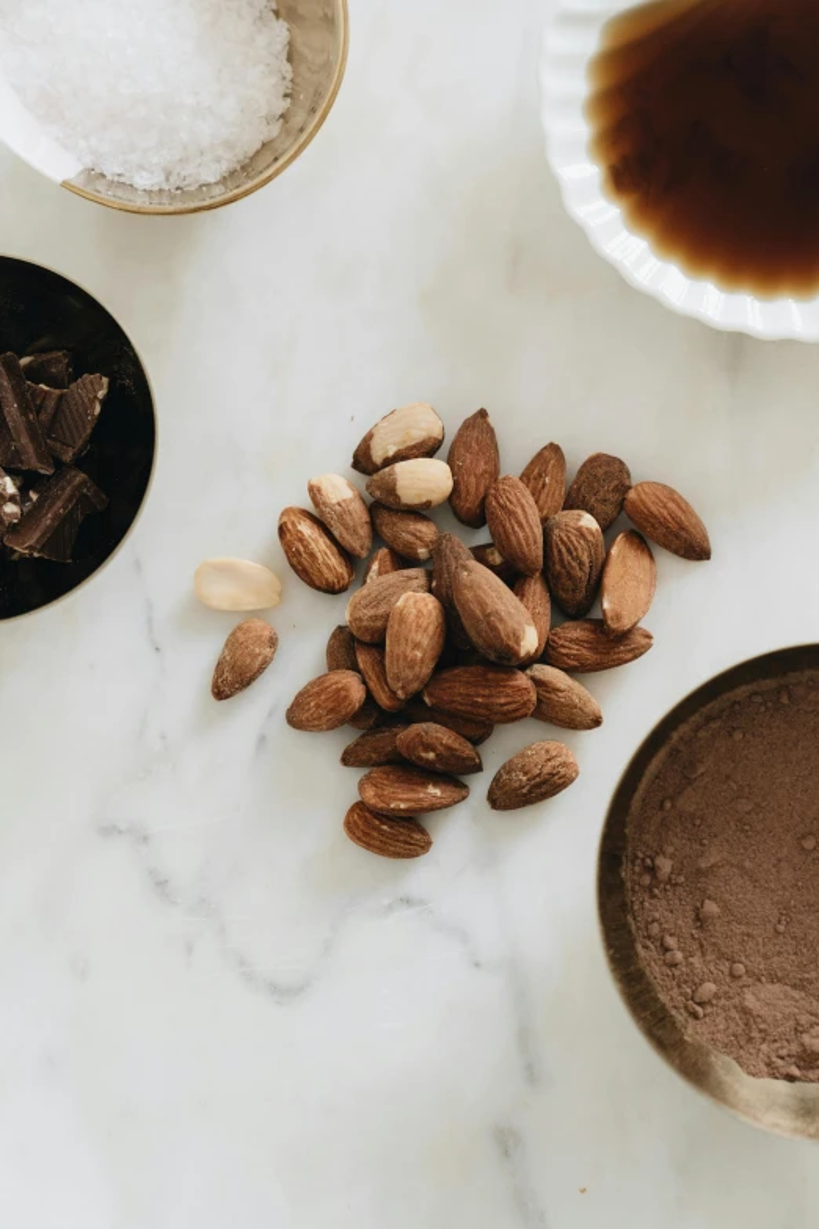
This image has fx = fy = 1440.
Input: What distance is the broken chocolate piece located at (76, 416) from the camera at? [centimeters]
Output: 27.5 cm.
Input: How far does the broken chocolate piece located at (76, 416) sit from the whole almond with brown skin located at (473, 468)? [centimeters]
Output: 7.8 cm.
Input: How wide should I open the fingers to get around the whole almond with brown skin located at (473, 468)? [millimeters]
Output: 10 mm.
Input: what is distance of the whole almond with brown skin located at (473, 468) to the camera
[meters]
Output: 0.284 m.
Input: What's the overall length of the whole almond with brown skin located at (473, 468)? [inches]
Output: 0.9 in.
